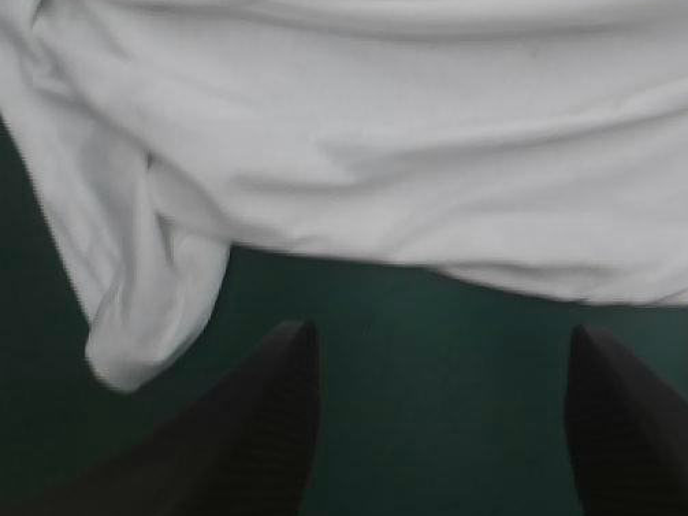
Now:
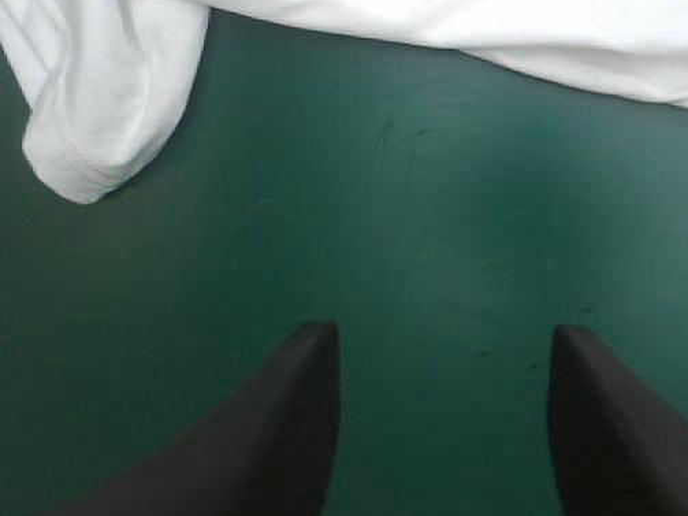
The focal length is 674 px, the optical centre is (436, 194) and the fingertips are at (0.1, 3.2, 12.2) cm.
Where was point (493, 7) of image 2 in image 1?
[442, 237]
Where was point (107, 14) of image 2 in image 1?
[154, 251]
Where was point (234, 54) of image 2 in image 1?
[248, 275]
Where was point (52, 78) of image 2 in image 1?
[109, 297]
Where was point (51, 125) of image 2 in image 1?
[108, 334]
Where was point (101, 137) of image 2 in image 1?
[147, 341]
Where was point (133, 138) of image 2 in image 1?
[170, 340]
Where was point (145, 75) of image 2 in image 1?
[181, 295]
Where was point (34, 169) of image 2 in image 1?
[93, 366]
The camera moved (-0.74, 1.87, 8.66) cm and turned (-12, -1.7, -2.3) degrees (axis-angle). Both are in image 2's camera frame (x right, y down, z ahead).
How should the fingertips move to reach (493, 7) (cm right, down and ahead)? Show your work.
Match in image 1: (442, 237)
Lens distortion: small
With the camera's turn undone = (442, 237) rotated by (12, 1.7, 2.3) degrees = (463, 96)
Parallax in y = 96 − 7 = 89 px
Pixels from centre = 96 − 194 = -98 px
Depth = (focal length × move down − pixels from centre × move ahead) ÷ parallax = (674 × 1.87 − (-98) × 8.66) ÷ 89 = (1260.38 − (-848.68)) ÷ 89 = 2109.06 ÷ 89 = 23.7 cm
Right of the camera = (x − centre x) × depth ÷ focal length = (493 − 436) × 23.7 ÷ 674 = 2.0 cm
Down from the camera = (y − centre y) × depth ÷ focal length = (7 − 194) × 23.7 ÷ 674 = -6.6 cm
From the fingertips = (right, down, depth) − fingertips = (2.0, -6.6, 23.7) − (0.1, 3.2, 12.2) = (1.9, -9.8, 11.5) cm
Between the fingers? no
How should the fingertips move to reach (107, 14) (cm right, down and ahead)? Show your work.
Match in image 1: (154, 251)
Lens distortion: small
With the camera's turn undone = (154, 251) rotated by (12, 1.7, 2.3) degrees = (176, 98)
Parallax in y = 98 − 14 = 84 px
Pixels from centre = 98 − 194 = -96 px
Depth = (focal length × move down − pixels from centre × move ahead) ÷ parallax = (674 × 1.87 − (-96) × 8.66) ÷ 84 = (1260.38 − (-831.36)) ÷ 84 = 2091.74 ÷ 84 = 24.9 cm
Right of the camera ≈ -12.0 cm
Down from the camera ≈ -6.6 cm
From the fingertips = (right, down, depth) − fingertips = (-12.0, -6.6, 24.9) − (0.1, 3.2, 12.2) = (-12.1, -9.8, 12.7) cm
Between the fingers? no
